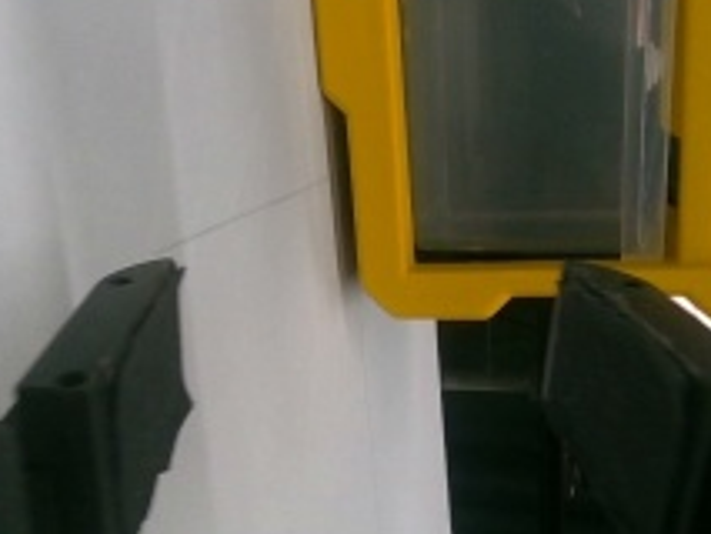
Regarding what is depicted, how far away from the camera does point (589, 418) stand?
0.098 meters

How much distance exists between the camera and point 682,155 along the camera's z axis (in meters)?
0.219

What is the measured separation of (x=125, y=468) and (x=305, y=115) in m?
0.170

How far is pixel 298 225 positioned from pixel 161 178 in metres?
0.076

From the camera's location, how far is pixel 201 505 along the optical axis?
0.160 metres

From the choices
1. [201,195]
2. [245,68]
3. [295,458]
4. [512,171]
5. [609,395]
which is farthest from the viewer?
[512,171]

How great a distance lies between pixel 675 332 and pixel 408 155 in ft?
0.547

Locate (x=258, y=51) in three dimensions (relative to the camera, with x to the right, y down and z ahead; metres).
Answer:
(-0.026, -0.057, 0.193)

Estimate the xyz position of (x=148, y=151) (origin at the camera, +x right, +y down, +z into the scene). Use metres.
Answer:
(-0.041, -0.023, 0.142)

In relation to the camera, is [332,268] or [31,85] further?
[332,268]

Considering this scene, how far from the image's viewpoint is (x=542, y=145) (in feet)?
0.768

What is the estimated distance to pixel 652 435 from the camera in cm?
8.3

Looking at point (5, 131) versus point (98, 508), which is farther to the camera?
point (5, 131)

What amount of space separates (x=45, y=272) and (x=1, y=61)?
32mm

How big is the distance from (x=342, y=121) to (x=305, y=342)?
84mm

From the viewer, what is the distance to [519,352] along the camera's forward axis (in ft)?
5.339

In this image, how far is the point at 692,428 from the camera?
0.076 metres

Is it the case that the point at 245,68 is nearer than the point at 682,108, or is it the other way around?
the point at 245,68

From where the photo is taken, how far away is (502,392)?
156.9 cm

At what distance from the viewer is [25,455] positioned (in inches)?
2.53

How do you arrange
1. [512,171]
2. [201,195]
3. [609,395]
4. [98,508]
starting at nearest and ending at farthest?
1. [98,508]
2. [609,395]
3. [201,195]
4. [512,171]

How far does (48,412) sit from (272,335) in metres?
0.136

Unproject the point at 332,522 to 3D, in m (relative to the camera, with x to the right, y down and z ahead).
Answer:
(-0.008, 0.087, 0.243)
